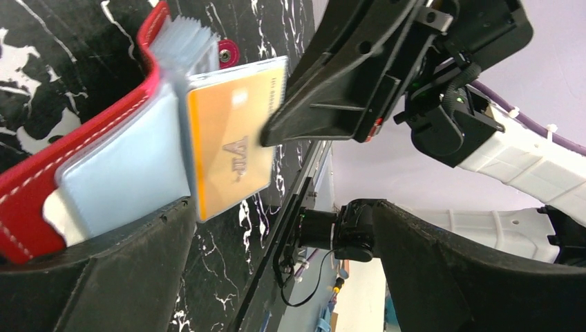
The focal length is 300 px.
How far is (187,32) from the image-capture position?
0.149 meters

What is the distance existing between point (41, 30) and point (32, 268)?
4.56 inches

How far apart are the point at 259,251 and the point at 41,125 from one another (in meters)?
0.275

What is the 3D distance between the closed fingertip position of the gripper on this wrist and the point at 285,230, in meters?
0.318

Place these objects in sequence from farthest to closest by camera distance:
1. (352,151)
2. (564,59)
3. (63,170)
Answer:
(352,151) → (564,59) → (63,170)

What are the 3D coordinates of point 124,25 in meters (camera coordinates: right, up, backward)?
(-0.091, 0.080, -0.164)

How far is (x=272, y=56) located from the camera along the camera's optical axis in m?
0.370

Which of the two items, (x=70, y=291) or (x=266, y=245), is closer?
(x=70, y=291)

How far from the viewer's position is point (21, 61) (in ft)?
0.393

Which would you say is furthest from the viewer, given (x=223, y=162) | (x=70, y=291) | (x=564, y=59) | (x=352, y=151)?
(x=352, y=151)

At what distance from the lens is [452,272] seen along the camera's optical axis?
7.9 cm

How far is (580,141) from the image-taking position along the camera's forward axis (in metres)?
0.536

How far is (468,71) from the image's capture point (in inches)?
9.54

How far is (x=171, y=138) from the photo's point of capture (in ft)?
0.419

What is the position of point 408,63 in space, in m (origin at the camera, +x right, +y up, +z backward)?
(0.080, 0.070, -0.198)

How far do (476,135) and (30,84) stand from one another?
1.055 ft

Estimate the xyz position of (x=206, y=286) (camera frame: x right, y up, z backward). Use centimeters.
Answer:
(-7.0, -10.2, -25.9)

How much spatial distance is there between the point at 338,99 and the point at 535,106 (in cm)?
53.2

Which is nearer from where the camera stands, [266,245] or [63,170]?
[63,170]

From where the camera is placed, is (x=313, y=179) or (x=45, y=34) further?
(x=313, y=179)

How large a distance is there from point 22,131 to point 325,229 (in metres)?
0.402

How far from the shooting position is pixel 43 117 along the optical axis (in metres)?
0.129

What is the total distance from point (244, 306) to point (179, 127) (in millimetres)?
272

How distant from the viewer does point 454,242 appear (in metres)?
0.090

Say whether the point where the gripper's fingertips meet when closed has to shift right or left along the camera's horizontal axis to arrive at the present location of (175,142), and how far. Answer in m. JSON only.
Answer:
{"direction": "left", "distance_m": 0.047}

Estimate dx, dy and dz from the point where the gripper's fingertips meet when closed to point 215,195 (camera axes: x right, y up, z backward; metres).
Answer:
(-0.038, 0.003, -0.021)

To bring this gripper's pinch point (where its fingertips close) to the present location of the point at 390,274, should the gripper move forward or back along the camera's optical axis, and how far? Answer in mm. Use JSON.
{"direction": "back", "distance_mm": 25}
